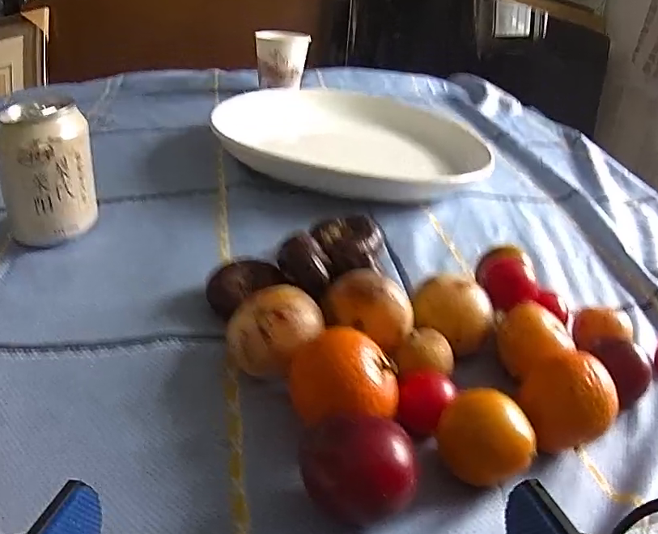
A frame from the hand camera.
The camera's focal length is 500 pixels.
measured depth of the spot at column 542, row 493 (meters) ... 0.093
depth reading for the blue tablecloth at pixel column 51, row 333 (meters) ... 0.230
the spot at column 637, row 489 depth from viewpoint (meters) ... 0.175
the spot at column 214, row 118 z distance from camera (meters) ... 0.418
